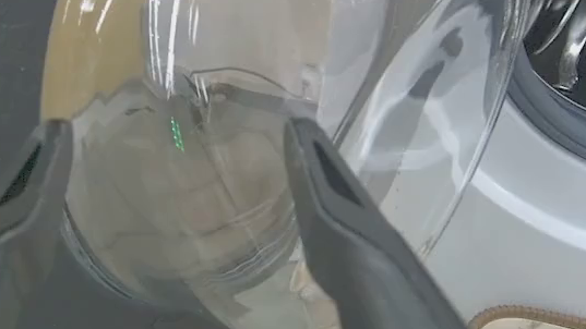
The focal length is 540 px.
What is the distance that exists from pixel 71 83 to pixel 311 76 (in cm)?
9.8

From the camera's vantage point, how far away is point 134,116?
19.7 cm

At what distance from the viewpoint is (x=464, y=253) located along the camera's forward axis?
0.640m

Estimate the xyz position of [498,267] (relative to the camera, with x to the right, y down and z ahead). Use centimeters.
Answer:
(21.5, 10.8, 63.4)

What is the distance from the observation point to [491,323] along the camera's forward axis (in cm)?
62.0

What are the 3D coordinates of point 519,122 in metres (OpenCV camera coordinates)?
(0.217, -0.043, 0.561)

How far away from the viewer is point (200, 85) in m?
0.199

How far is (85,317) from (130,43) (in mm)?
143

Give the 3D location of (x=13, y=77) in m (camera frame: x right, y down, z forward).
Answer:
(-0.101, -0.031, 0.177)

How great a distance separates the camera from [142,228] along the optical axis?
0.221m

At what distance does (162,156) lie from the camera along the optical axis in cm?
20.5

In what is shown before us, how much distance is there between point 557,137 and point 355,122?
381mm

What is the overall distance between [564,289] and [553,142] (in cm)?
16.3

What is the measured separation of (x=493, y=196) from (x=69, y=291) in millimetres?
472

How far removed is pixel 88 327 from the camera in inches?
10.22

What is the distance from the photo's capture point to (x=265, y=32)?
0.688 ft

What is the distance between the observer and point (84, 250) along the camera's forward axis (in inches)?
9.08
